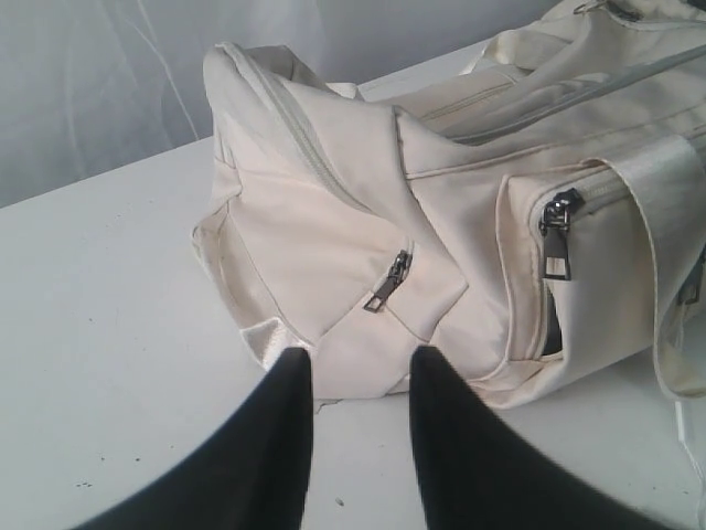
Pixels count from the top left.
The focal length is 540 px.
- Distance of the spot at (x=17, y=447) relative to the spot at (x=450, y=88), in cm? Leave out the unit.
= 50.0
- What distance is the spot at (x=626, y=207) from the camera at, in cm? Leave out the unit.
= 21.4
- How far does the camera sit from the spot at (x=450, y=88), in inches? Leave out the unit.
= 23.4
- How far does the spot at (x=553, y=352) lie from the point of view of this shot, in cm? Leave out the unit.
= 25.2
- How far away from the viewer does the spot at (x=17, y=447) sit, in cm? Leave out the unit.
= 32.5
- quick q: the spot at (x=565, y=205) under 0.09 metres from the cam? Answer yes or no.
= No
